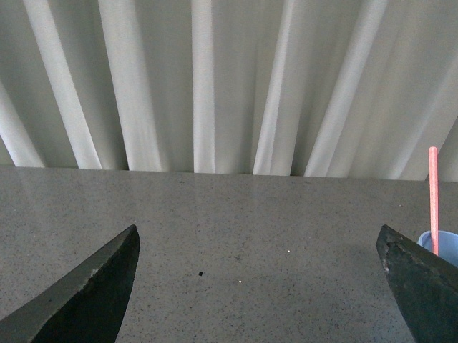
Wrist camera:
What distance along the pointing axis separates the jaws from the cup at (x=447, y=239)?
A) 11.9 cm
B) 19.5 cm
B

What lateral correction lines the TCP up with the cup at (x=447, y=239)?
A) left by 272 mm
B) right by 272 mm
B

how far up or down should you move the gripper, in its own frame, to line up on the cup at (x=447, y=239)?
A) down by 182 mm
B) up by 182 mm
A

